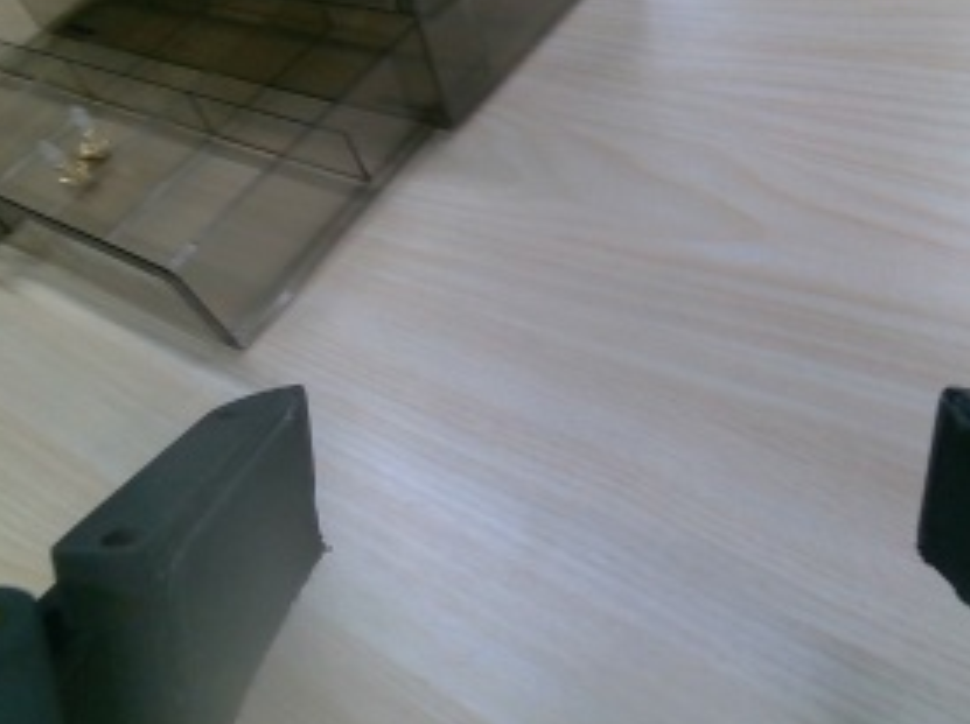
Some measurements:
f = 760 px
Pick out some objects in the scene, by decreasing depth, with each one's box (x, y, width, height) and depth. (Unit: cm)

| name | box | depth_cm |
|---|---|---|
| small gold earring | [77, 129, 35, 32] | 27.0 |
| small gold earring | [56, 161, 39, 28] | 26.3 |

